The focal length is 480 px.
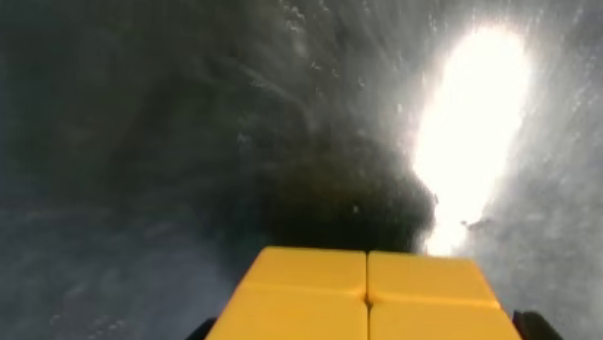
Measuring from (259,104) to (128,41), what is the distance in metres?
0.037

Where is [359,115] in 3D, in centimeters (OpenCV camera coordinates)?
(1.6, -1.5, 12.9)

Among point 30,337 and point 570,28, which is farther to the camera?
point 30,337

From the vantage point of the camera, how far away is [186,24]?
0.124 m

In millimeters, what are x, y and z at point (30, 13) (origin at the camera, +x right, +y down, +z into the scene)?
(-67, -39, 124)

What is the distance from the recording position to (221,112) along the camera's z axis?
0.129 metres

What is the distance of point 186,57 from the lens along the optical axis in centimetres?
12.6

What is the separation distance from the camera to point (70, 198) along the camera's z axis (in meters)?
0.135

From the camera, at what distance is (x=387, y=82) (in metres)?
0.127

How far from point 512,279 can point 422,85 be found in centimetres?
6.5

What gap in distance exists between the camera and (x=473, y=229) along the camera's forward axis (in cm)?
13.6

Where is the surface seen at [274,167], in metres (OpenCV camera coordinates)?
(-0.007, 0.000, 0.132)

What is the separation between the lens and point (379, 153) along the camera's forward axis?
0.131 metres

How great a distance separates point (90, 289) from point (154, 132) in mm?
51

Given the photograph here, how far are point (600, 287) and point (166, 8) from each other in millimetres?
148

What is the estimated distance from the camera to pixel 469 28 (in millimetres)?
124

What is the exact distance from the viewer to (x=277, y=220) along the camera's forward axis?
0.136 metres

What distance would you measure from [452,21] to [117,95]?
89mm

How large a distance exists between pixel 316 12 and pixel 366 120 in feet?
0.101
